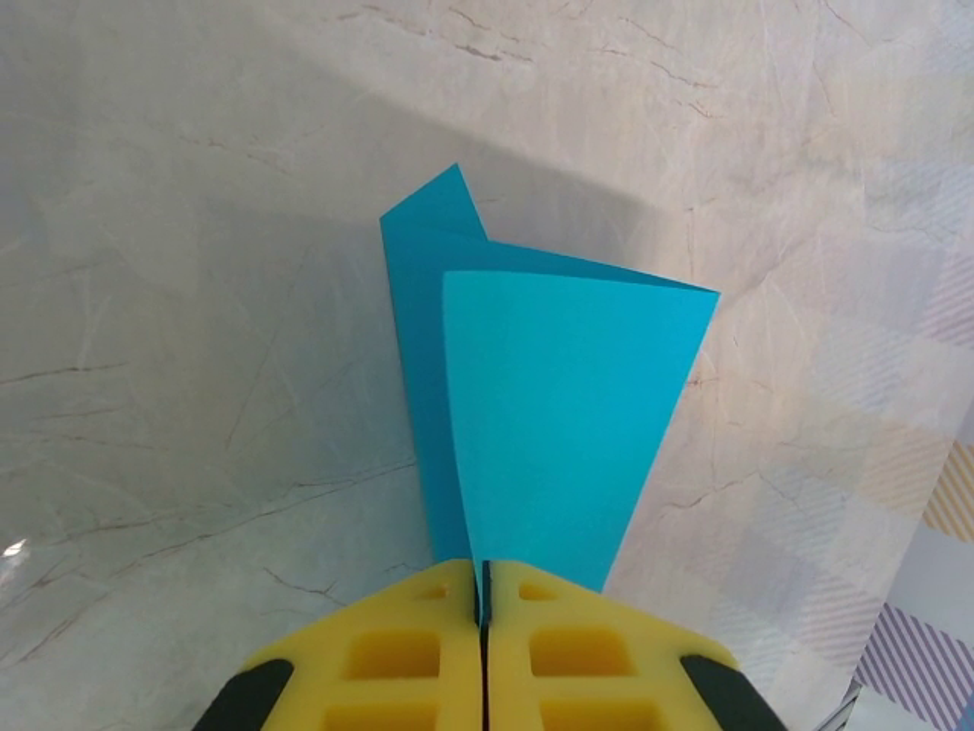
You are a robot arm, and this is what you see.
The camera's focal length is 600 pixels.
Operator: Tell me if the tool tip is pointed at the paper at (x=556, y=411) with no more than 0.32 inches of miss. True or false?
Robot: false
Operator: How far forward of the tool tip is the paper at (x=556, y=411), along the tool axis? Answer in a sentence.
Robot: The forward offset of the paper at (x=556, y=411) from the gripper's fingertips along the tool axis is 5.8 centimeters.
